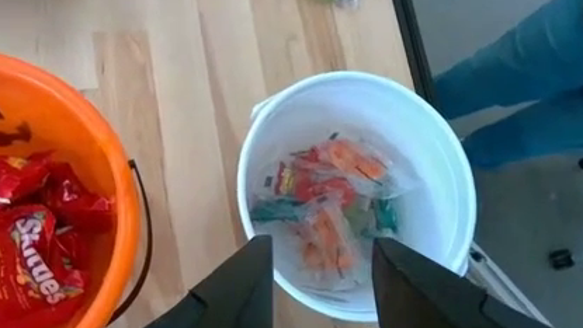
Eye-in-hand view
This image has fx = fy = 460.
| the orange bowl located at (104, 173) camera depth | 0.227 meters |
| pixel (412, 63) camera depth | 0.431 meters |
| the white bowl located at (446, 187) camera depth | 0.296 meters |
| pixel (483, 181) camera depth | 1.366 meters |
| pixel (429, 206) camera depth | 0.307 meters |
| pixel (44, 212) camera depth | 0.257 meters |
